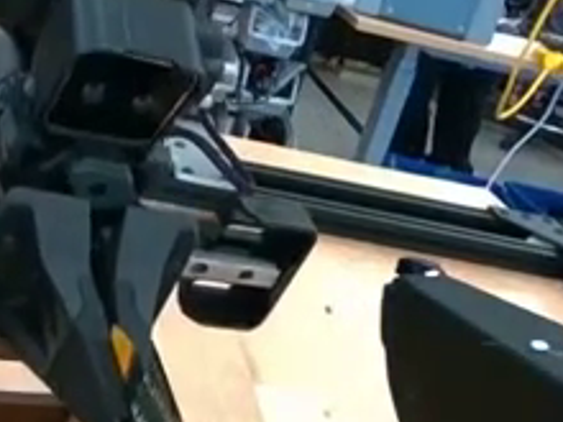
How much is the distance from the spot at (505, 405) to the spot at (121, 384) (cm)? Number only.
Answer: 16.4
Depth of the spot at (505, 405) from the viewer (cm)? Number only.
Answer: 8.8
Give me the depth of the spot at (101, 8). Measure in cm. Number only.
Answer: 26.0
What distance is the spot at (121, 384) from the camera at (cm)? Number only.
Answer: 23.5
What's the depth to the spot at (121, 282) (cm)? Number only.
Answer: 26.4
